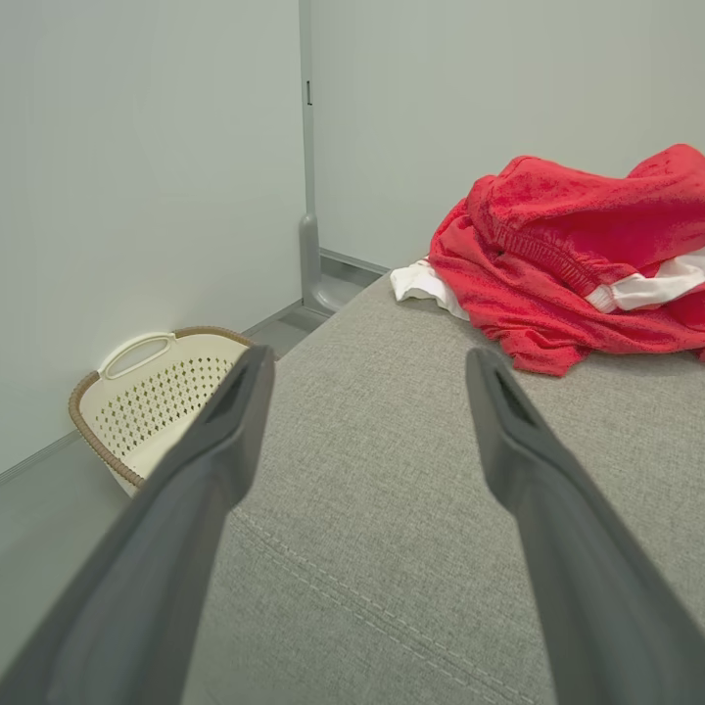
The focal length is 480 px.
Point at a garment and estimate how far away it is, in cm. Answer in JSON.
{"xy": [611, 265], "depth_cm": 30.1}
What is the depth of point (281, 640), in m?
0.223
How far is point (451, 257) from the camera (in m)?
0.379
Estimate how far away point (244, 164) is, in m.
0.699
